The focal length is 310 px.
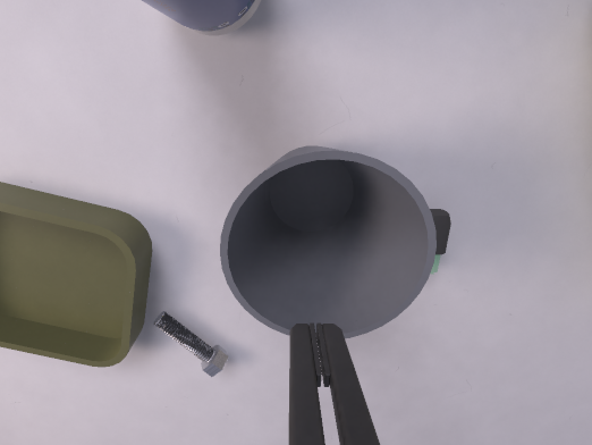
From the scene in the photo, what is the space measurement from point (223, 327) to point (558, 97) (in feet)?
0.842

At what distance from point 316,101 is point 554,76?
127mm

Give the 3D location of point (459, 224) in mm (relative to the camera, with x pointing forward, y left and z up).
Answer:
(211, -105, -1)

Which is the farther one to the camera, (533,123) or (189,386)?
(189,386)

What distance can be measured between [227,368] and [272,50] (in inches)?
9.27

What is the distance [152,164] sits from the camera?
18.8 centimetres

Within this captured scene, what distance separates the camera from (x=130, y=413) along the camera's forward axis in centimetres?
27.7

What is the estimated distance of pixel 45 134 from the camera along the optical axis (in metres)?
0.179

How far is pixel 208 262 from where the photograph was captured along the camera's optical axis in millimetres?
217

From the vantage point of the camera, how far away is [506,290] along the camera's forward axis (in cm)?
23.2

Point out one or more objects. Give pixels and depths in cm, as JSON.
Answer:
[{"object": "tray", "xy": [36, 270], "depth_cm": 21.3}, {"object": "cup", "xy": [328, 242], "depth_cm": 19.2}, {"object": "bolt", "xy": [194, 344], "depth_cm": 23.0}]

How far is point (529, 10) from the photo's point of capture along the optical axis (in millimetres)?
164

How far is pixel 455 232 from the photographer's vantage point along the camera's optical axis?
21.3cm

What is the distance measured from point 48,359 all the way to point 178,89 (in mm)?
249

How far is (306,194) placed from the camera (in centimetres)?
19.5

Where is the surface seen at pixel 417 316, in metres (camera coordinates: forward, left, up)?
(0.239, -0.088, -0.068)
